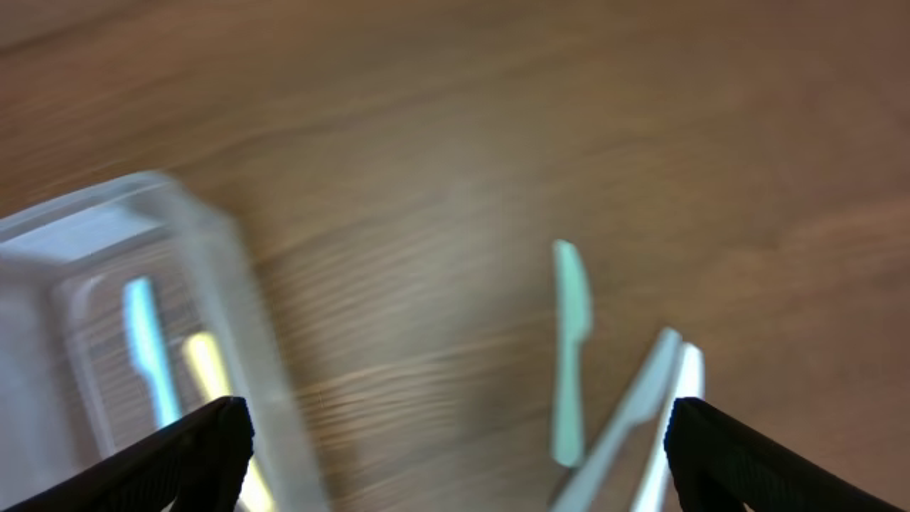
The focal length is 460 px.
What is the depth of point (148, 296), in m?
0.390
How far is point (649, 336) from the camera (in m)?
0.367
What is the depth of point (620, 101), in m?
0.388
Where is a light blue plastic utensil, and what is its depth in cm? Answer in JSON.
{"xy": [573, 293], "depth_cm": 37.4}
